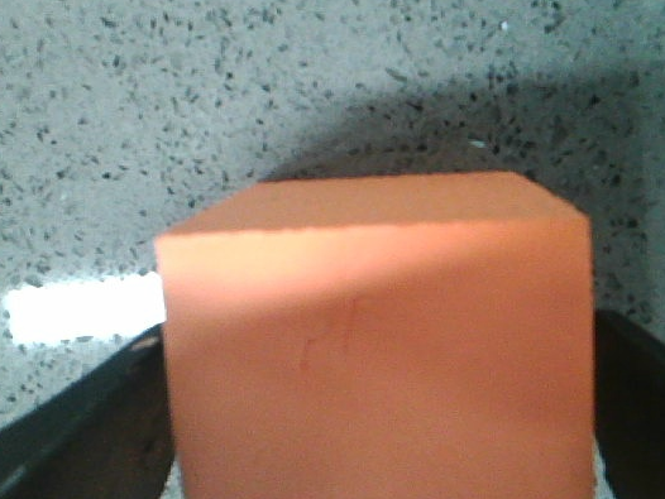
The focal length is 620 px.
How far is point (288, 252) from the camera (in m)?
0.087
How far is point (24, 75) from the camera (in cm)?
14.4
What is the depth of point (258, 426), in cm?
9.0
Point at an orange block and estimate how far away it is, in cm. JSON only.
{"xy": [379, 335], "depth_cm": 8.8}
